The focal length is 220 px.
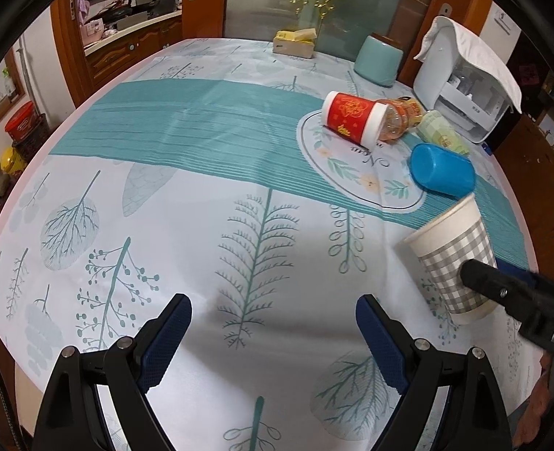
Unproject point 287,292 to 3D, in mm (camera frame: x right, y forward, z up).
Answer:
(8, 167, -52)

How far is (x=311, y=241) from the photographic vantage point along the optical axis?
19.3cm

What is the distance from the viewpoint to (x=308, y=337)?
0.496ft

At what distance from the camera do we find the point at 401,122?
255 mm

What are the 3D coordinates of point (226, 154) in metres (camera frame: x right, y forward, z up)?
(-0.055, 0.231, 0.077)

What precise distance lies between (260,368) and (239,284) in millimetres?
66

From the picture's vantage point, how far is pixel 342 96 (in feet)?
0.80

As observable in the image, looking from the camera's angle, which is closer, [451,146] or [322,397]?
[322,397]

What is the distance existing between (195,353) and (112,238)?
0.13 m

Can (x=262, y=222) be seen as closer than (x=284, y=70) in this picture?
Yes

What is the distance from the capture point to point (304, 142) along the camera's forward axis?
0.26 m

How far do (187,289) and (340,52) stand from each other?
77.0 centimetres

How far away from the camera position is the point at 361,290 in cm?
17.6

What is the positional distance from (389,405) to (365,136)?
28.4 cm

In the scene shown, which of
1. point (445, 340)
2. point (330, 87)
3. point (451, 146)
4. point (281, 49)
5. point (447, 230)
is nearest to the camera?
point (447, 230)

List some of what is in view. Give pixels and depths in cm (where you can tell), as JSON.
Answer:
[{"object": "bottle", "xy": [400, 117], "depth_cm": 25.1}, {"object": "cloth-draped machine", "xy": [465, 95]}, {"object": "red cup", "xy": [352, 118], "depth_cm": 23.9}, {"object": "blue cup", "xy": [442, 175], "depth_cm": 22.7}, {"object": "round table", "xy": [207, 244], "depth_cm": 17.7}]

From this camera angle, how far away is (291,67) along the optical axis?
40.0 centimetres

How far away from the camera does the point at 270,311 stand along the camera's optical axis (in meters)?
0.16
